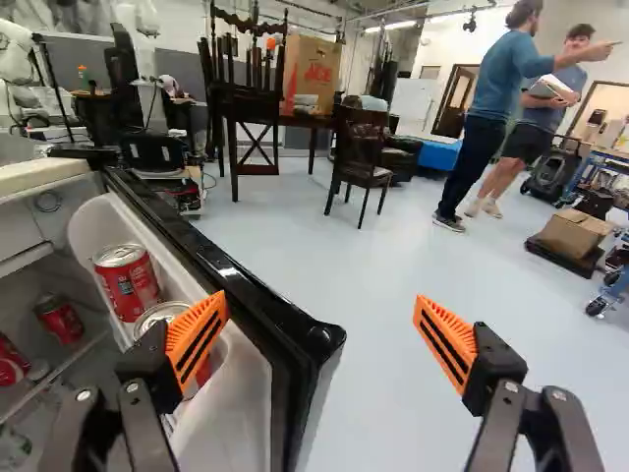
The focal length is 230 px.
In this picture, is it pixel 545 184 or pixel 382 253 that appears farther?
pixel 545 184

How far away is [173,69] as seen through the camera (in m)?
2.65

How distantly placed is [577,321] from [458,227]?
1.12 metres

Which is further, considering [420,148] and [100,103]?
[420,148]

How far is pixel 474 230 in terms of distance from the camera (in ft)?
7.98

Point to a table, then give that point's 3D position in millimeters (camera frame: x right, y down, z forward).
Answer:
[305,122], at (-177, -1130, 2125)

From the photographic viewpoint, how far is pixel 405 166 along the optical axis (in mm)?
3132

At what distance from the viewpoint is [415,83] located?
20.374ft

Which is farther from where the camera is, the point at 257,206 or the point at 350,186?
the point at 350,186

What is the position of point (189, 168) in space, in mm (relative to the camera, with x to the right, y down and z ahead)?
(-927, -534, 1595)

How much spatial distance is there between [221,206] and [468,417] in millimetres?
2071

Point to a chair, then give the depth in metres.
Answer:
(362, 157), 1.880 metres

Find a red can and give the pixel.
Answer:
[128, 285]

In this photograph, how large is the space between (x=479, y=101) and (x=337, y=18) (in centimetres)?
616.9

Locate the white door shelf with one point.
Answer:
(241, 413)

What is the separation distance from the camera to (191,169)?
160.4 cm

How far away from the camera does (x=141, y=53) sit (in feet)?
4.71

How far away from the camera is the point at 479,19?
4.98 meters

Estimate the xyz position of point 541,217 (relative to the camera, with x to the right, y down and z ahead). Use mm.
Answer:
(2983, -399, 3187)

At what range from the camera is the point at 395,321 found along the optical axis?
122.0cm

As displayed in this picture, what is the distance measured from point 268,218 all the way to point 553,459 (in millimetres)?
1975
